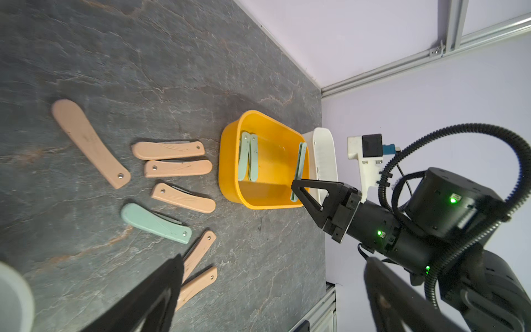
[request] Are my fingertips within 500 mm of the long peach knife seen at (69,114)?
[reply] Yep.
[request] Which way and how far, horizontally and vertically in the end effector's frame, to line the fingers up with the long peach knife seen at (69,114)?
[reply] Left 206 mm, up 43 mm.
